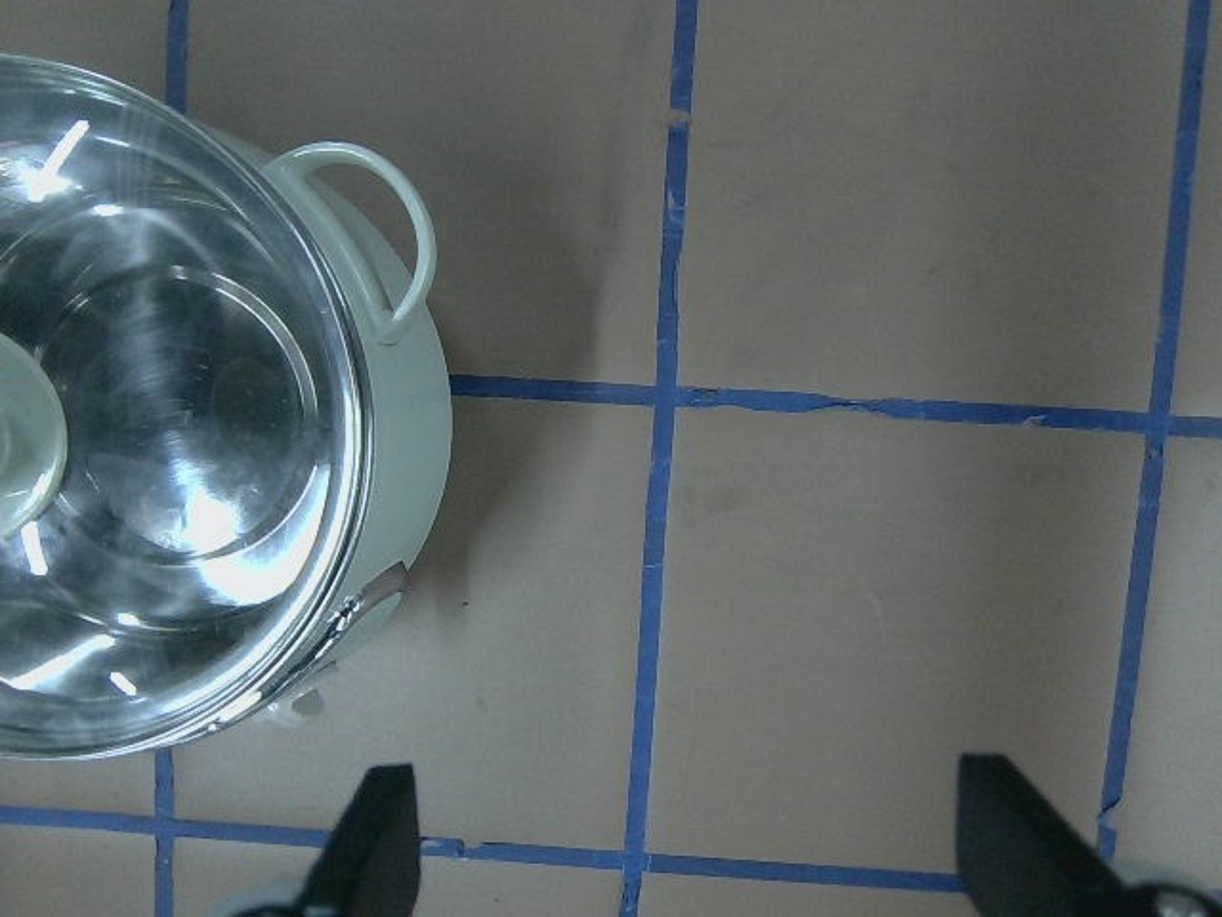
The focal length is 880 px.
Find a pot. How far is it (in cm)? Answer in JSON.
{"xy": [226, 383], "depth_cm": 39.6}
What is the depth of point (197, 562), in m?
0.39
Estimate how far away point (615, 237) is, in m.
0.42
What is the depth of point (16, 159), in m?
0.32
